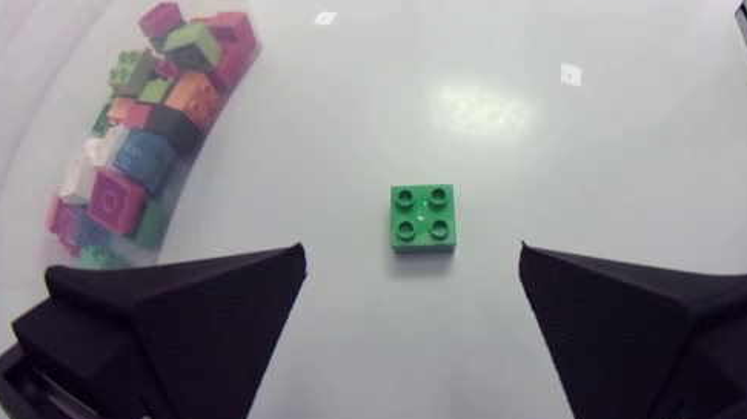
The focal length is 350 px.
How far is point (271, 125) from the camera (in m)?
0.221
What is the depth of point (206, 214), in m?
0.197
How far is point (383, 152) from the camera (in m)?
0.206
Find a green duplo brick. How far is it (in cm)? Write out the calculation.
Location: (424, 215)
Opposite edges: (422, 184), (422, 252)
Span in pixels = 252 - 184 = 68 px
Physical span ≈ 3.4 cm
Distance = focal length · physical span / span in pixels = 350 · 3.4 / 68 = 17.5 cm
